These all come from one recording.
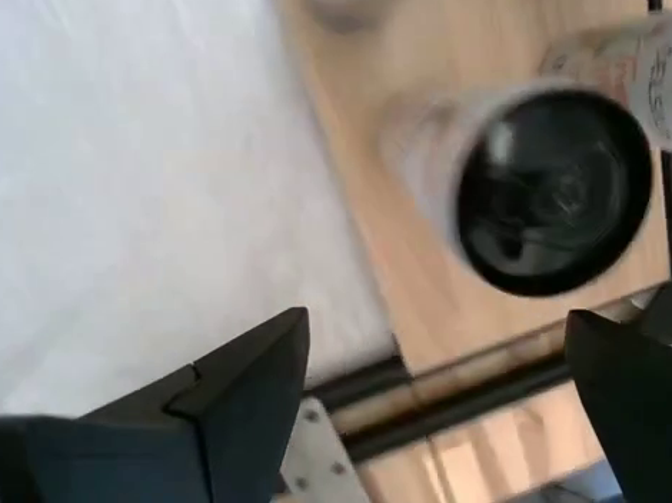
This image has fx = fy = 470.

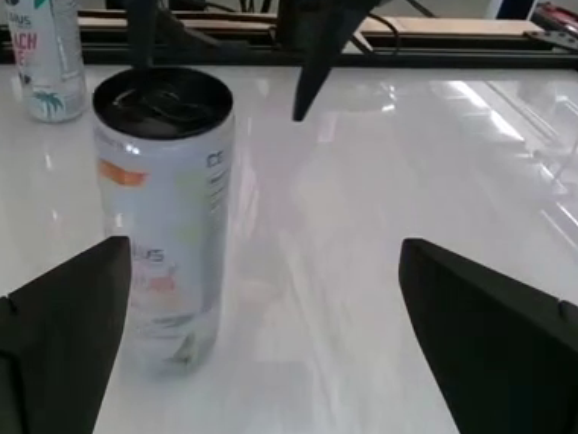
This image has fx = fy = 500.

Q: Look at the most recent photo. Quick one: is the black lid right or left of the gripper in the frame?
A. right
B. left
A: B
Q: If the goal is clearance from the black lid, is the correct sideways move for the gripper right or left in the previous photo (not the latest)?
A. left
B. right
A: A
